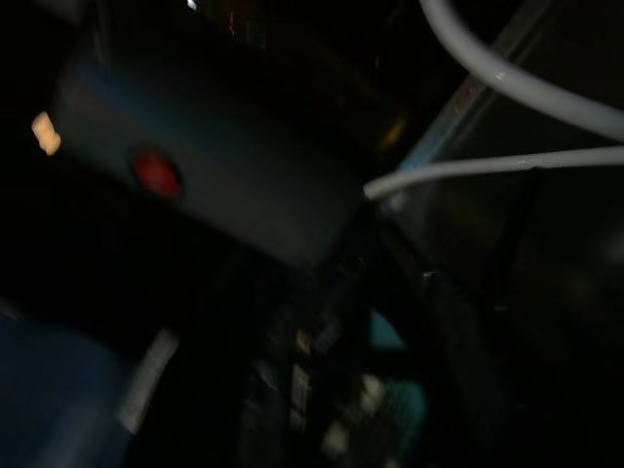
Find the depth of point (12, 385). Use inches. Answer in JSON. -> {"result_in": 14.4}
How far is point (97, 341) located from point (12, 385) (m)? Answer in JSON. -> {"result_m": 0.085}
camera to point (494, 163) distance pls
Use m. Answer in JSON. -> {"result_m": 0.301}
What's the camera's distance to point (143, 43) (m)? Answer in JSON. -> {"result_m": 0.298}
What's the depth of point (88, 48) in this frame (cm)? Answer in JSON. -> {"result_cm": 28.3}
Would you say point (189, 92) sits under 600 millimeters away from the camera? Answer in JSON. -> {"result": true}
